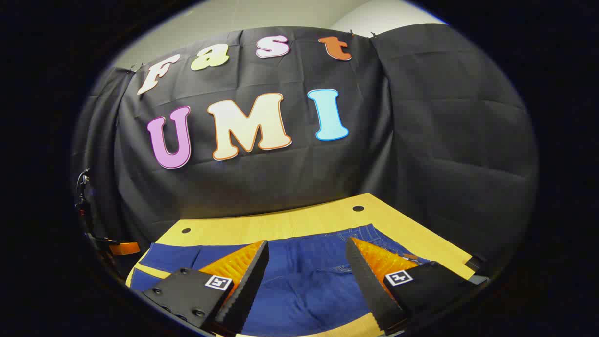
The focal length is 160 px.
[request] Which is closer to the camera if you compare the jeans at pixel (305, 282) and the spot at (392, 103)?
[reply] The jeans at pixel (305, 282)
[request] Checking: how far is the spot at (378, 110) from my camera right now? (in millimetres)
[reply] 728 mm
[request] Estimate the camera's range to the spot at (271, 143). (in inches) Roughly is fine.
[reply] 24 in
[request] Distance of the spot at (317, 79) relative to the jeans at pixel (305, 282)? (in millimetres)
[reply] 863 mm
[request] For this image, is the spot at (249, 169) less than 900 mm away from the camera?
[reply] Yes
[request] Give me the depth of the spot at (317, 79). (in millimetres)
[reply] 640 mm
